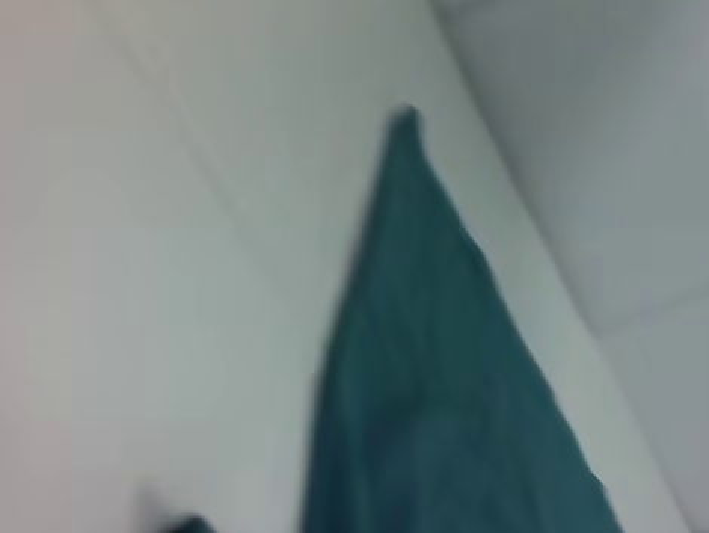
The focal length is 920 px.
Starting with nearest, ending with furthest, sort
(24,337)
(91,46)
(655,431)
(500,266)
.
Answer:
(24,337) → (91,46) → (500,266) → (655,431)

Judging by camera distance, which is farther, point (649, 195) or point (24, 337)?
point (649, 195)

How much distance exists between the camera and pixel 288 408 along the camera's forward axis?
1.160 feet

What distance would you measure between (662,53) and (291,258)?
606 mm

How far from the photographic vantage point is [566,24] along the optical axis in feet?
2.912

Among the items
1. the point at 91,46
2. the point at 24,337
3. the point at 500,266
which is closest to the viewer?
the point at 24,337

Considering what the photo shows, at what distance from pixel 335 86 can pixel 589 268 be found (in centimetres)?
53.3

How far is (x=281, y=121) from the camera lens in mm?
457

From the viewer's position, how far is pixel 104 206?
29.5 cm

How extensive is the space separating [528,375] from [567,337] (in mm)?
234

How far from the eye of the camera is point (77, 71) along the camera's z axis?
1.020 ft

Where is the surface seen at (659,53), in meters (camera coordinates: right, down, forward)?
(0.288, -0.200, 0.884)

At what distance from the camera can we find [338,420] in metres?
0.383

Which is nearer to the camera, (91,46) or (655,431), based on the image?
(91,46)

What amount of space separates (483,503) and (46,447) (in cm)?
32.7

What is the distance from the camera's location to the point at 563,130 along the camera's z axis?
93.8 centimetres

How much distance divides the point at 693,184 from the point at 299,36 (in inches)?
21.97

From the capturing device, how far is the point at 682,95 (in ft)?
2.952

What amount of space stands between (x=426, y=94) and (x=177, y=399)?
1.678ft

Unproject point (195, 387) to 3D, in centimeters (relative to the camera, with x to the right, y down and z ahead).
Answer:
(-5.3, 4.0, 30.3)

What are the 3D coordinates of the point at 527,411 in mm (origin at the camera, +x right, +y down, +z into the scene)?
(125, 105, 662)

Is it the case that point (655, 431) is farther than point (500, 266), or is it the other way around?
point (655, 431)

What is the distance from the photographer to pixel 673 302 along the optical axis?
101.0 centimetres
